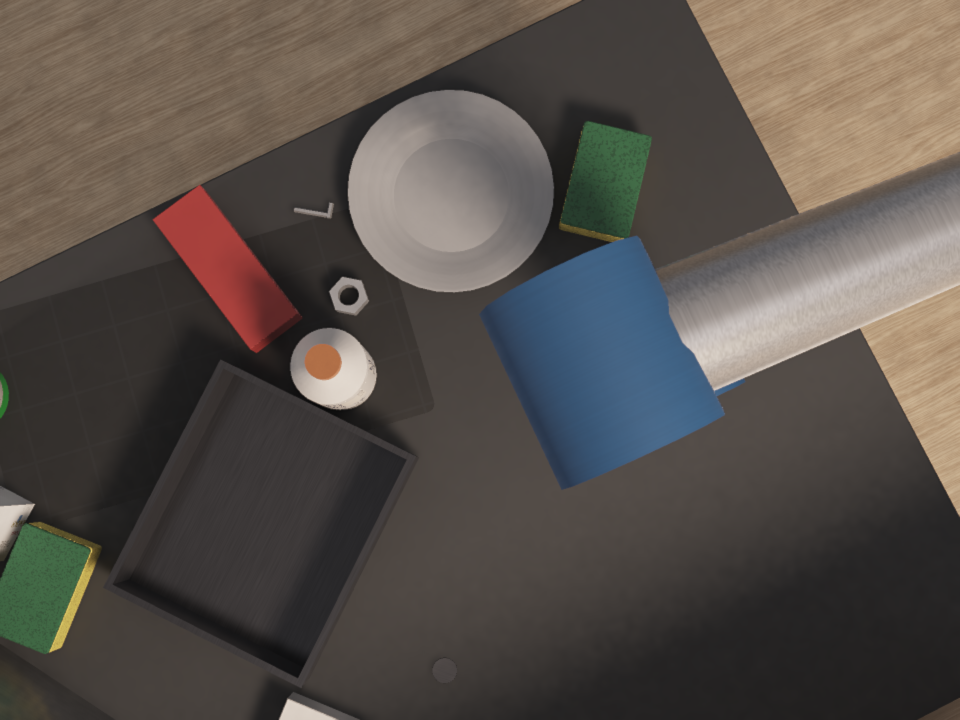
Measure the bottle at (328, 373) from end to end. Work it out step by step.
Actual span ≈ 6.5 cm
Endpoints: (306, 396), (359, 343)
Span in the image = sqrt((359 - 306)^2 + (396 - 343)^2) = 75 px
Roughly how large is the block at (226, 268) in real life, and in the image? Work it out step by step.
Actual span ≈ 15.9 cm
Endpoints: (177, 202), (277, 335)
Span in the image = sqrt((277 - 177)^2 + (335 - 202)^2) = 166 px
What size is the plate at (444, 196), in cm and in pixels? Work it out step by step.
Actual span ≈ 19.5 cm
Endpoints: (379, 262), (522, 119)
Span in the image = sqrt((522 - 379)^2 + (262 - 119)^2) = 202 px
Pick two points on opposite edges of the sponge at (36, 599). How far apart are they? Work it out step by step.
Actual span ≈ 10.8 cm
Endpoints: (18, 643), (64, 531)
Span in the image = sqrt((64 - 18)^2 + (643 - 531)^2) = 121 px
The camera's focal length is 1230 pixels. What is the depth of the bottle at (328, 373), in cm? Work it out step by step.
Distance = focal length * actual span / span in the image = 1230 * 6.5 / 75 = 106.6 cm
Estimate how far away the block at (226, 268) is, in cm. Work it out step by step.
Distance = focal length * actual span / span in the image = 1230 * 15.9 / 166 = 117.8 cm
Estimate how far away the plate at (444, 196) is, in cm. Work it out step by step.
Distance = focal length * actual span / span in the image = 1230 * 19.5 / 202 = 118.7 cm
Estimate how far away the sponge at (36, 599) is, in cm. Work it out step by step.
Distance = focal length * actual span / span in the image = 1230 * 10.8 / 121 = 109.8 cm
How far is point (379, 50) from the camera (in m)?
2.057
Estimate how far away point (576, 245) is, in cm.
119.3
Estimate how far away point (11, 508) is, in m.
1.114
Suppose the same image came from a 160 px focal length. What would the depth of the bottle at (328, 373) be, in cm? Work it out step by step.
Distance = focal length * actual span / span in the image = 160 * 6.5 / 75 = 13.9 cm
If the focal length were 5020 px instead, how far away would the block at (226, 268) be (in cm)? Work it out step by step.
Distance = focal length * actual span / span in the image = 5020 * 15.9 / 166 = 480.8 cm
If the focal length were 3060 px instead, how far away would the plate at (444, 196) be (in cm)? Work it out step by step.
Distance = focal length * actual span / span in the image = 3060 * 19.5 / 202 = 295.4 cm
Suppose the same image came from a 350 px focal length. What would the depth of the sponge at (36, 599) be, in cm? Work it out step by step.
Distance = focal length * actual span / span in the image = 350 * 10.8 / 121 = 31.2 cm
